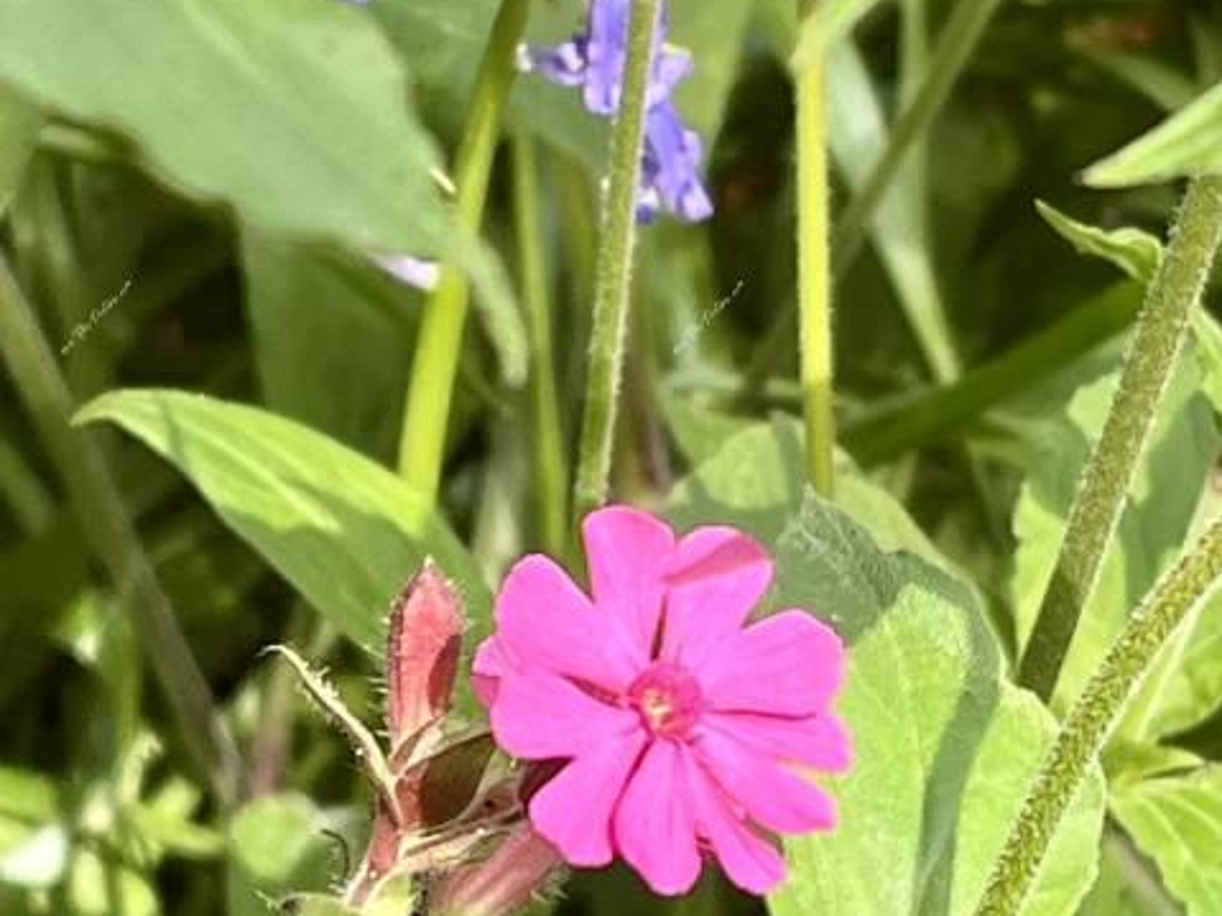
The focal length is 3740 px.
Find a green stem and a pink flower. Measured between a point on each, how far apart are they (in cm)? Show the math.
Green stem: pixel (636, 59), depth ≈ 26.9 cm
Pink flower: pixel (667, 700), depth ≈ 24.2 cm
Difference in the image plane ≈ 4.4 cm
Depth difference = 26.9 − 24.2 = 2.7 cm
Total distance = √(difference in the image plane² + depth difference²) = √(4.4² + 2.7²) = 5.2 cm
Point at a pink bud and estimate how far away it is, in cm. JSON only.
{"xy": [422, 654], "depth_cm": 24.1}
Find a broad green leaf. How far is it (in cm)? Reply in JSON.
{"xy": [909, 817], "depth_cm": 27.0}
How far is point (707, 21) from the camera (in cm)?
36.9
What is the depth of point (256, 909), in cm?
31.2
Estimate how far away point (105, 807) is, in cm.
33.7
